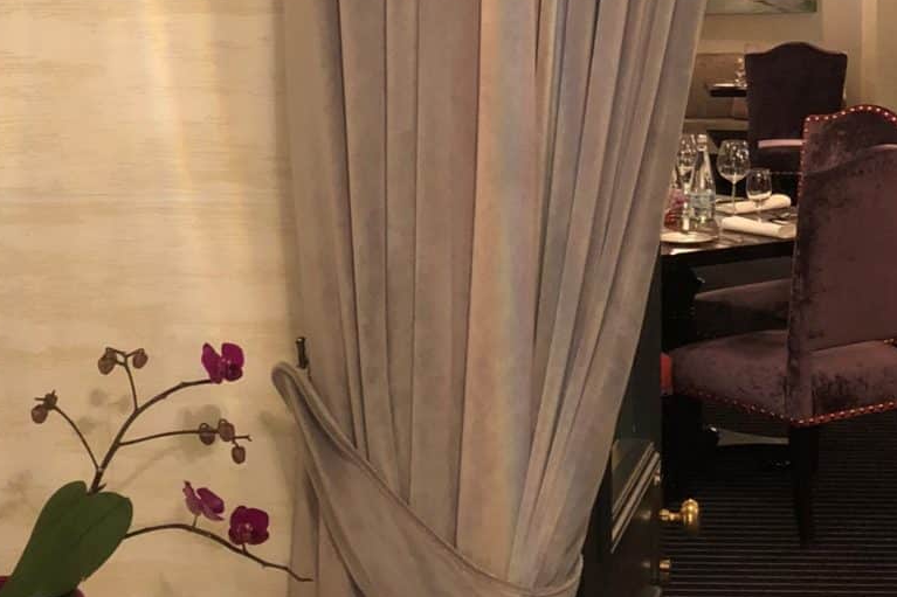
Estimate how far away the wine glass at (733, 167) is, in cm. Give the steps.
Opposite edges: (729, 138), (737, 198)
True size ≈ 19.5 cm
Apparent size = √((737 − 729)² + (198 − 138)²) = 61 px
Focal length ≈ 1810 px
Depth = focal length × true size / apparent size = 1810 × 19.5 / 61 = 578.6 cm
